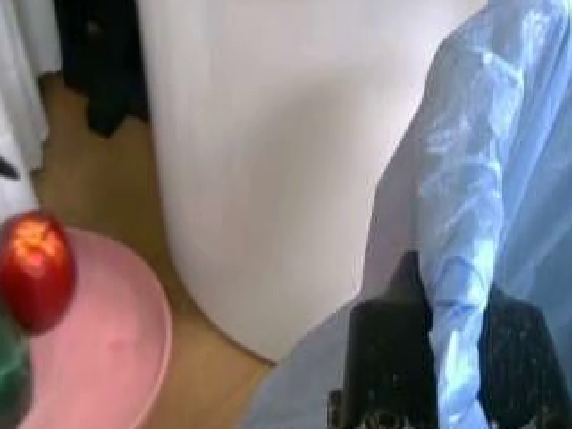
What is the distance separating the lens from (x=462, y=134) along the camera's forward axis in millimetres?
114

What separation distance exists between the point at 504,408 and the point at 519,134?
0.209ft

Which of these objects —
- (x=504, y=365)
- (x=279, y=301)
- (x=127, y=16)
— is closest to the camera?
(x=504, y=365)

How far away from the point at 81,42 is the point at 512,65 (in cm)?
71.5

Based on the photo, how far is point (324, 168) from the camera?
0.44 meters

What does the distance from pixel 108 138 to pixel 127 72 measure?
2.80 inches

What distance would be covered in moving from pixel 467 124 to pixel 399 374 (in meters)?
0.04

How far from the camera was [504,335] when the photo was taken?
0.10 meters

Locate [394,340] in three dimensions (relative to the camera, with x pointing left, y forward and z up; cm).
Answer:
(-2.0, 10.3, -1.7)

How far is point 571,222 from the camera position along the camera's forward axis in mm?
183

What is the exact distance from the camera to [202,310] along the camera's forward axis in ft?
1.91

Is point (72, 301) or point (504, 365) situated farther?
point (72, 301)

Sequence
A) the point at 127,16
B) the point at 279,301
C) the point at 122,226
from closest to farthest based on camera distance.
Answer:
1. the point at 279,301
2. the point at 122,226
3. the point at 127,16

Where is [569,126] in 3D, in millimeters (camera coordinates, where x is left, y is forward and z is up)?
(-83, 160, 20)

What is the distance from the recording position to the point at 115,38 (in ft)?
2.53

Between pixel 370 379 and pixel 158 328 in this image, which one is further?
pixel 158 328

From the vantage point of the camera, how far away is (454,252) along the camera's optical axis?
0.10m

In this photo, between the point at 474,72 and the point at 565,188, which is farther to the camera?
the point at 565,188

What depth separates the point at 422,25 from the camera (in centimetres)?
36.1

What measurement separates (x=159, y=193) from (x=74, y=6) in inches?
8.47

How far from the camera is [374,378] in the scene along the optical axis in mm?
98

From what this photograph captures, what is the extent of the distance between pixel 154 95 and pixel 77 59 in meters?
0.26

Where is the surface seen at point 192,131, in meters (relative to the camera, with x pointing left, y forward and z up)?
(0.075, 0.510, 0.051)
